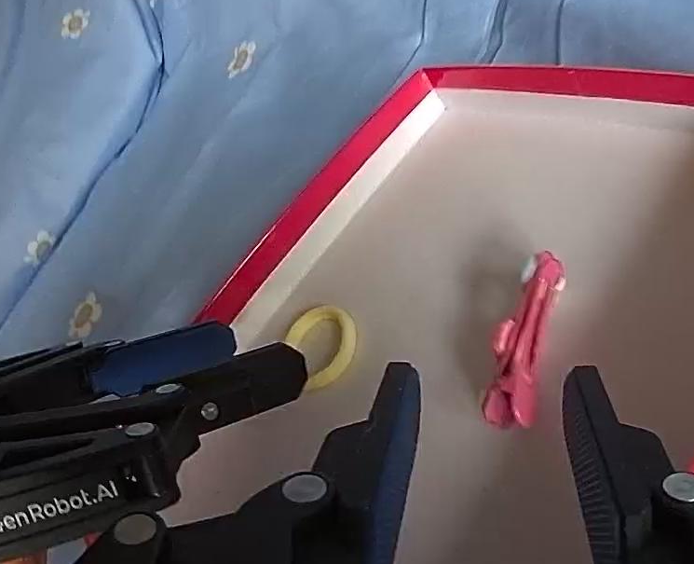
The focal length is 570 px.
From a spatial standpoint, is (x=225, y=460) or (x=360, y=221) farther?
(x=360, y=221)

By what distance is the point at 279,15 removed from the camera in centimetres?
54.4

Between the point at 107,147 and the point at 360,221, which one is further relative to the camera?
the point at 107,147

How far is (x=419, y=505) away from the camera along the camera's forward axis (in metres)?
0.17

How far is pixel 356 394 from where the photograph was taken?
0.708 feet

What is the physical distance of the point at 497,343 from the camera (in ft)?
0.59

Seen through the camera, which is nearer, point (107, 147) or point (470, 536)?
point (470, 536)

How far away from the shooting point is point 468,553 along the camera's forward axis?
152 mm

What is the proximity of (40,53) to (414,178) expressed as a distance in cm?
71.8

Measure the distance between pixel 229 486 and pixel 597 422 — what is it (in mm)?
175

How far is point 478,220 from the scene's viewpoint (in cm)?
23.3

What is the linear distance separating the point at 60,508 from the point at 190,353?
0.11 m

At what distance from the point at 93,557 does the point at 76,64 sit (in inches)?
31.93

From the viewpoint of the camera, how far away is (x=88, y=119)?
70.5 cm

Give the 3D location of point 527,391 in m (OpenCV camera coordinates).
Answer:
(0.055, 0.035, 0.171)

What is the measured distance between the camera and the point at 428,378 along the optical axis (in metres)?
0.20

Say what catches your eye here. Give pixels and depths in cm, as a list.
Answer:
- pink hair clip (524,340): 17.5 cm

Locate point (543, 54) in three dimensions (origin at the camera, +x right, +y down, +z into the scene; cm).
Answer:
(10.5, -12.5, 28.4)
